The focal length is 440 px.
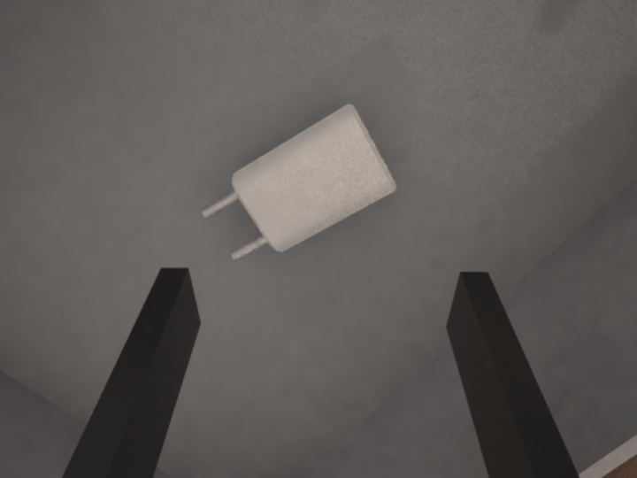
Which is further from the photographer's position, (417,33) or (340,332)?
(340,332)

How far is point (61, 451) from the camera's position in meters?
0.193

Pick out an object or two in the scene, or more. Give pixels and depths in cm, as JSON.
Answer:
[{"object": "bin", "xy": [359, 296], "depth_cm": 17.8}, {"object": "charger", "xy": [309, 182], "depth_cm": 14.3}]

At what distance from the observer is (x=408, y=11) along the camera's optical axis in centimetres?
14.2

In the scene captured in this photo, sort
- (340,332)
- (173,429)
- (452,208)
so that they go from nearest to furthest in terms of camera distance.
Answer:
(452,208)
(340,332)
(173,429)

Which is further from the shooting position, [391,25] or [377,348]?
[377,348]

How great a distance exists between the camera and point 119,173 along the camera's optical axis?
0.544 feet

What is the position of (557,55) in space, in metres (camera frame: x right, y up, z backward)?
(0.078, 0.060, -0.143)

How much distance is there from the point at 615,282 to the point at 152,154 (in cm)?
16.0

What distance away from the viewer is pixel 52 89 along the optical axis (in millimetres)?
157

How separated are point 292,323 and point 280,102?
0.088 metres

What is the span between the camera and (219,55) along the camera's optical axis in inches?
5.88

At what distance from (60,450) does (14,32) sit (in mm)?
169

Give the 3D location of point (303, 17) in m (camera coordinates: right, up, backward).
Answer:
(-0.005, 0.072, -0.144)

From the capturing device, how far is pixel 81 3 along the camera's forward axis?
146 mm

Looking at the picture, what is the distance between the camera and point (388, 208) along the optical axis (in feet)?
0.539

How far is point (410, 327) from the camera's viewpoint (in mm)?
181

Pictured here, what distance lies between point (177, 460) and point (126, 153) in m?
0.148
